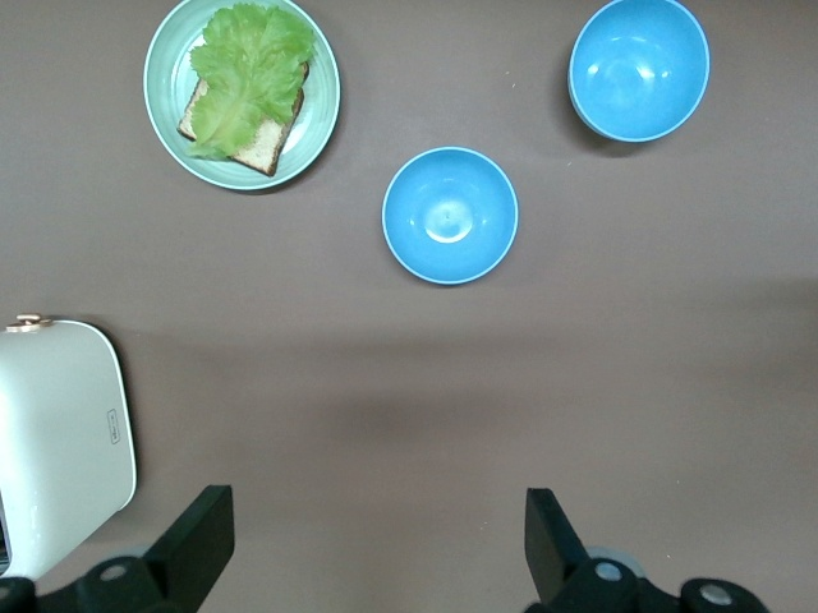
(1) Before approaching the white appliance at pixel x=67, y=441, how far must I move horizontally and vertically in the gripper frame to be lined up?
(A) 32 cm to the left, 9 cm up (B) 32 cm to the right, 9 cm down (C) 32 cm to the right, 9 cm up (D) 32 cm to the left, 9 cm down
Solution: (D) 32 cm to the left, 9 cm down
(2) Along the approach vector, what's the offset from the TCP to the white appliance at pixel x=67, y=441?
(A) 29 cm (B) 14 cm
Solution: (A) 29 cm
